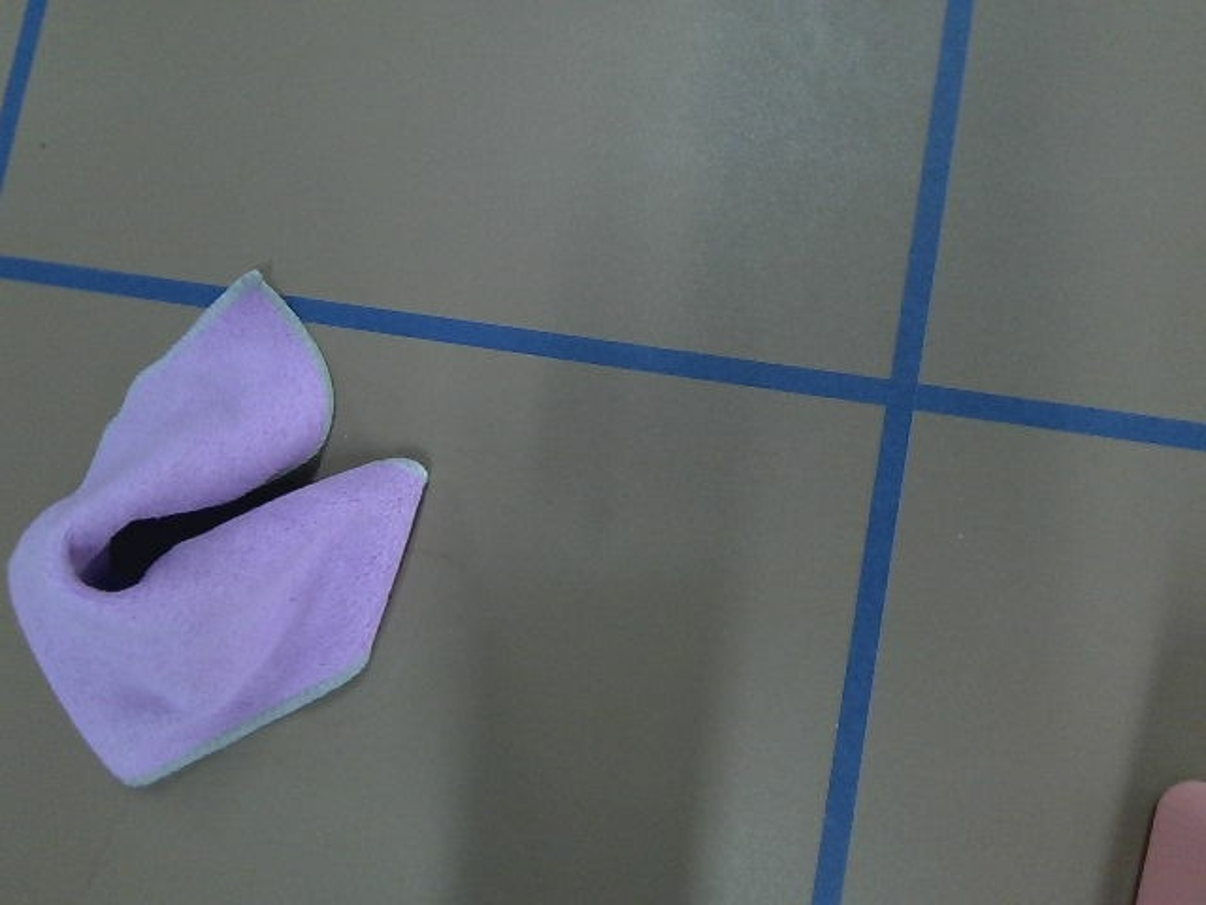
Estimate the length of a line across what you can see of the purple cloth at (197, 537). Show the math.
Actual size ≈ 14.2 cm
Endpoints: (106, 428), (326, 691)
Size in the image = √((326 - 106)² + (691 - 428)²) = 343 px
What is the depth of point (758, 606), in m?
0.322
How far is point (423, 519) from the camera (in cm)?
34.3
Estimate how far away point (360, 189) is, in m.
0.360
